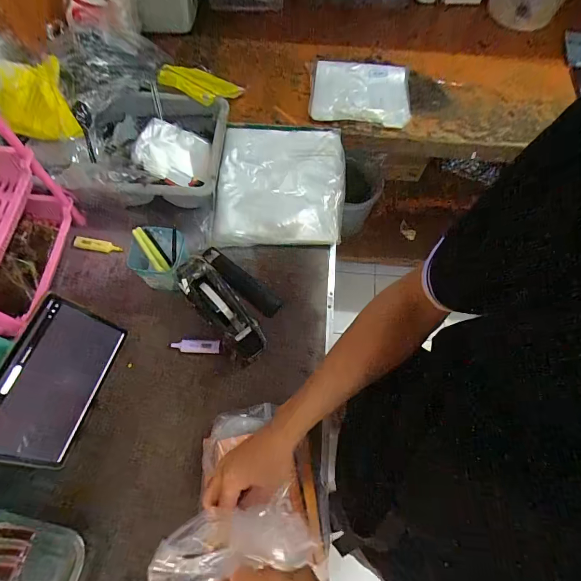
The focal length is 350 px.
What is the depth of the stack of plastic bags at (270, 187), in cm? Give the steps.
Edges: (216, 187), (344, 187)
Real size ≈ 29.7 cm
Size in pixels = 344 − 216 = 128 px
Distance from the camera = focal length × real size / size in pixels = 350 × 29.7 / 128 = 81.2 cm
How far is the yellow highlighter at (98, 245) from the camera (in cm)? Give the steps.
Edges: (73, 242), (122, 249)
Real size ≈ 10.9 cm
Size in pixels = √((122 − 73)² + (249 − 242)²) = 49 px
Distance from the camera = focal length × real size / size in pixels = 350 × 10.9 / 49 = 77.9 cm
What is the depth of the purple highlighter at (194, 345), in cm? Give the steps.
Edges: (169, 345), (220, 347)
Real size ≈ 9.9 cm
Size in pixels = √((220 − 169)² + (347 − 345)²) = 51 px
Distance from the camera = focal length × real size / size in pixels = 350 × 9.9 / 51 = 67.9 cm
